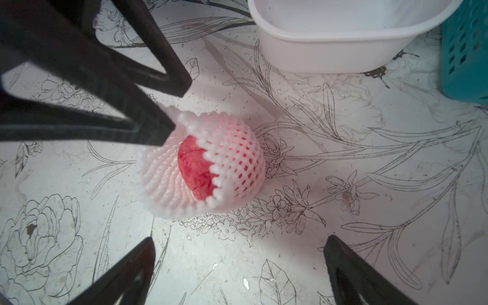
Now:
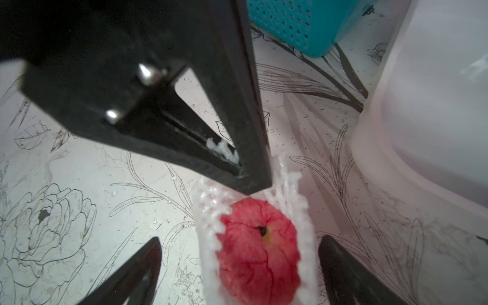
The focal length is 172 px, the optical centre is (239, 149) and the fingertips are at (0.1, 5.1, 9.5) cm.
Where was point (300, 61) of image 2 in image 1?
[208, 6]
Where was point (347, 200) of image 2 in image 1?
[273, 94]
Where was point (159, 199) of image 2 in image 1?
[129, 165]
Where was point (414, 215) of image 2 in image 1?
[322, 82]
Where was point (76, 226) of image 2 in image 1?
[65, 221]
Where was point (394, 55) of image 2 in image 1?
out of view
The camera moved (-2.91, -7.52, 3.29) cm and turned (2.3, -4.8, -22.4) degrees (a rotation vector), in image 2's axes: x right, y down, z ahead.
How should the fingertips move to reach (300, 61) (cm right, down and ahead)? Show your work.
In image 1: (208, 6)
Lens distortion: small, but non-square pixels can throw off triangulation
Estimated depth: about 22.4 cm
Right of the camera: about 7.9 cm
Down from the camera: about -10.7 cm
From the fingertips = (right, down, depth) - fingertips = (7.9, -10.7, 22.4) - (0.1, 5.1, 9.5) = (7.8, -15.8, 12.9) cm
Between the fingers? no
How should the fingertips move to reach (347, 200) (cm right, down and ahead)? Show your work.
In image 1: (273, 94)
Lens distortion: small, but non-square pixels can throw off triangulation
Estimated depth: about 16.6 cm
Right of the camera: about 10.4 cm
Down from the camera: about 4.6 cm
From the fingertips = (right, down, depth) - fingertips = (10.4, 4.6, 16.6) - (0.1, 5.1, 9.5) = (10.3, -0.5, 7.1) cm
Between the fingers? no
